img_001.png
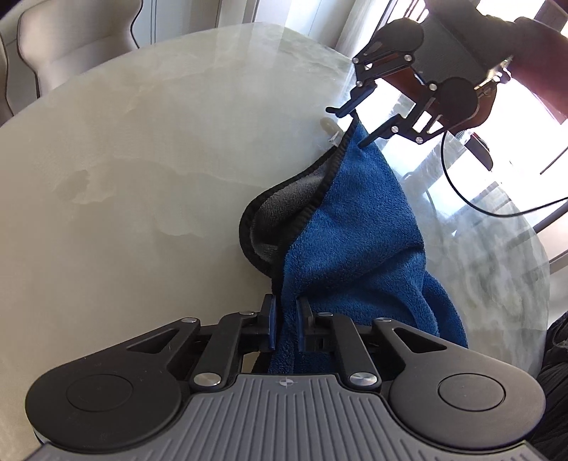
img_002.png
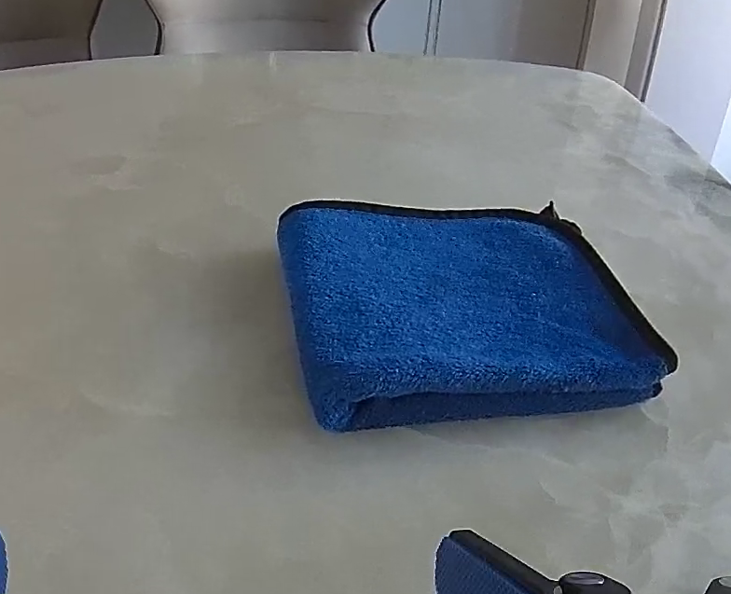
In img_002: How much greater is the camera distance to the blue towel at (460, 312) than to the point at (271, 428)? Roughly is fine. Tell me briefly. It's 2 inches farther away.
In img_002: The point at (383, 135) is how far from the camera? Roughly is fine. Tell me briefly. Around 22 inches.
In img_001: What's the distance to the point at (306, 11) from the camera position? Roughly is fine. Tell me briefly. 49 inches or so.
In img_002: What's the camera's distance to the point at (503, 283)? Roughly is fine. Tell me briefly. 15 inches or so.
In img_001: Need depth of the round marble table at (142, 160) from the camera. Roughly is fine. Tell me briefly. The depth is 9 inches.
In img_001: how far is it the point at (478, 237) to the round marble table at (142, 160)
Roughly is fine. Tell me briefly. Estimated: 16 inches.
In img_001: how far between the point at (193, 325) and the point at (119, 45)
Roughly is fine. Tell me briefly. About 40 inches apart.
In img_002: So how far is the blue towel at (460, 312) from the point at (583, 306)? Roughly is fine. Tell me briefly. About 3 inches, straight-line.
